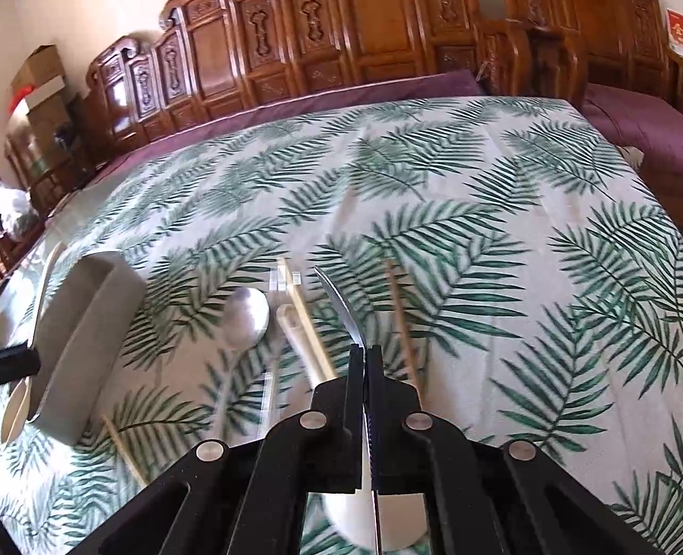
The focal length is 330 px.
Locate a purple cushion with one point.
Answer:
[659, 133]

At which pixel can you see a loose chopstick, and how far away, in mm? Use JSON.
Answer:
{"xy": [123, 448], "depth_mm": 194}

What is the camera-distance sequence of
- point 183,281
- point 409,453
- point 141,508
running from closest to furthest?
1. point 141,508
2. point 409,453
3. point 183,281

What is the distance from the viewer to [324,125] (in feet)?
1.65

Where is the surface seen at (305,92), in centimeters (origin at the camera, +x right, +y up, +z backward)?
(-14.8, 70.0, -110.7)

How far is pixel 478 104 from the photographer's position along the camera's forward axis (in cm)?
44.6

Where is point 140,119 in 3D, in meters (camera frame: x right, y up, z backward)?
(-1.056, 0.802, -1.325)

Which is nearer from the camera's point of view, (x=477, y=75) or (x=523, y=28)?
(x=523, y=28)

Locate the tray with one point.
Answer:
(83, 336)

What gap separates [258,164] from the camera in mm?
458

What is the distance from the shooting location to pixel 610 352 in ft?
0.51

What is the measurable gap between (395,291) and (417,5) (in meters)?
1.12

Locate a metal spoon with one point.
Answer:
(337, 296)

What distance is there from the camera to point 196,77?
1.15m

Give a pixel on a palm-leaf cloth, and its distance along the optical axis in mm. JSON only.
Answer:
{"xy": [526, 235], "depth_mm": 241}

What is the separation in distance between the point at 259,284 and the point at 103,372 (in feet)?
0.60

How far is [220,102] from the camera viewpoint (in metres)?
1.20

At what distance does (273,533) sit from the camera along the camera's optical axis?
0.146 feet

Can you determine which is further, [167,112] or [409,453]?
[167,112]

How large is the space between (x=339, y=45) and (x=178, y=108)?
31.87 inches

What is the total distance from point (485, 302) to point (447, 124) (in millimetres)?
312

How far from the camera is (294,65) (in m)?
1.05
